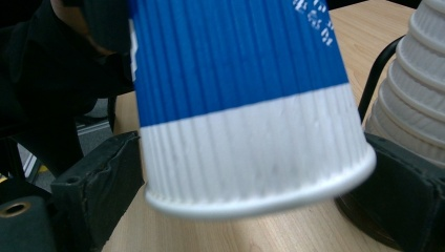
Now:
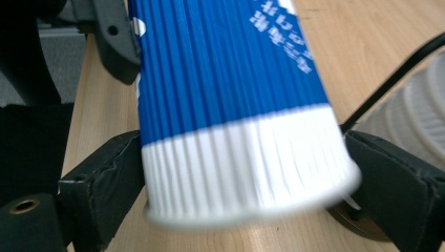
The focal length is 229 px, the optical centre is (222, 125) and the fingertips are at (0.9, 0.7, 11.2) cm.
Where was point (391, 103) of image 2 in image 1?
[375, 109]
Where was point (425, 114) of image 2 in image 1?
[406, 112]
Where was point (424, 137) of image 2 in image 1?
[413, 131]
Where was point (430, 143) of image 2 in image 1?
[422, 135]
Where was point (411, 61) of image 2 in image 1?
[375, 72]
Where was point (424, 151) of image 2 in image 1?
[422, 145]
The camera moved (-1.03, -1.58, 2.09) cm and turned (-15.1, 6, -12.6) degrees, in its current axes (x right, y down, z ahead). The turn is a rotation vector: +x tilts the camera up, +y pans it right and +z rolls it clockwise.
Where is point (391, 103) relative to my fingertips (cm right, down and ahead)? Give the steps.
In image 1: (375, 109)
Lens distortion: small
With the camera's turn undone = (375, 109) rotated by (15.1, -6, 12.6) degrees = (353, 80)
Shift in x = 353 - 391 = -38 px
Pixels from centre = 353 - 222 = 131 px
Depth = (focal length × move right - pixels from centre × move ahead) / shift = (229 × (-1.03) - 131 × 2.09) / (-38) = (-235.87 - 273.79) / (-38) = -509.66 / (-38) = 13.4 cm
Right of the camera ≈ 10.1 cm
Down from the camera ≈ -1.3 cm
From the fingertips = (right, down, depth) - fingertips = (10.1, -1.3, 13.4) - (0.9, 0.7, 11.2) = (9.2, -2.0, 2.2) cm
Is that point where the fingertips would close? no
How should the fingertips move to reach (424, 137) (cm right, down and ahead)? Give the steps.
In image 1: (413, 131)
Lens distortion: small
With the camera's turn undone = (413, 131) rotated by (15.1, -6, 12.6) degrees = (377, 109)
Shift in x = 377 - 424 = -47 px
Pixels from centre = 377 - 222 = 155 px
Depth = (focal length × move right - pixels from centre × move ahead) / shift = (229 × (-1.03) - 155 × 2.09) / (-47) = (-235.87 - 323.95) / (-47) = -559.82 / (-47) = 11.9 cm
Right of the camera = (x - centre x) × depth / focal length = (424 - 222) × 11.9 / 229 = 10.5 cm
Down from the camera = (y - centre y) × depth / focal length = (137 - 125) × 11.9 / 229 = 0.6 cm
From the fingertips = (right, down, depth) - fingertips = (10.5, 0.6, 11.9) - (0.9, 0.7, 11.2) = (9.6, -0.1, 0.7) cm
Is that point where the fingertips would close? no
